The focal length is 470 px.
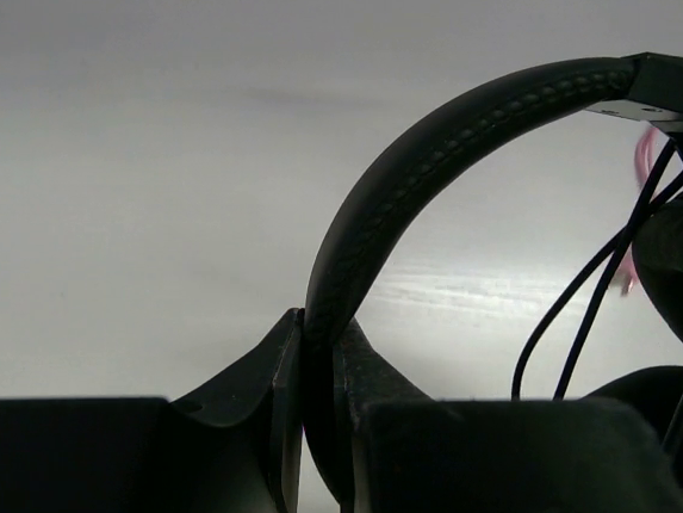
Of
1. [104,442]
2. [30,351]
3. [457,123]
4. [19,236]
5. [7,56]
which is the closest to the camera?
[104,442]

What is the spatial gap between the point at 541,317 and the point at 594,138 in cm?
17.2

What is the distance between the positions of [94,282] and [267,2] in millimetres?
300

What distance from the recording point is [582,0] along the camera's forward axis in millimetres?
454

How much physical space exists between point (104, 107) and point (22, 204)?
0.108 meters

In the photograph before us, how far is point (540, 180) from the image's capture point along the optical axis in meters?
0.403

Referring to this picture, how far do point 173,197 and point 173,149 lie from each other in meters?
0.044

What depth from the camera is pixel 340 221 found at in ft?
0.363

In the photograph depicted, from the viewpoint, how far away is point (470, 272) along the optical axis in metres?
0.380

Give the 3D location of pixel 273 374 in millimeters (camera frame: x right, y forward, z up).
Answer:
(-13, 91, -23)

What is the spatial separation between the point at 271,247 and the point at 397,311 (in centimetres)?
11.4

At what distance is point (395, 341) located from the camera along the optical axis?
0.363 metres

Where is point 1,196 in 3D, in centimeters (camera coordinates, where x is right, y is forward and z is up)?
(-28.6, 38.8, 5.1)

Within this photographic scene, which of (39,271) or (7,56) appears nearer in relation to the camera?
(39,271)

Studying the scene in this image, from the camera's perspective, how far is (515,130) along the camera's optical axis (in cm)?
10.3

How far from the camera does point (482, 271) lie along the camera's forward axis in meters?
0.380

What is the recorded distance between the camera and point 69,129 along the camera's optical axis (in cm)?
40.5

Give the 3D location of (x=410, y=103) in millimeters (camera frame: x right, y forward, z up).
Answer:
(62, 420, 137)

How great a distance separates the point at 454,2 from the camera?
1.477ft

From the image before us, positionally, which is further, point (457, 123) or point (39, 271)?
point (39, 271)

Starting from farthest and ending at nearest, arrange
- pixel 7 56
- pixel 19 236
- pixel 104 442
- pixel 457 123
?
pixel 7 56, pixel 19 236, pixel 457 123, pixel 104 442

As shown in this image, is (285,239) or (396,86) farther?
(396,86)

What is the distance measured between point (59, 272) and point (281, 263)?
0.180 meters
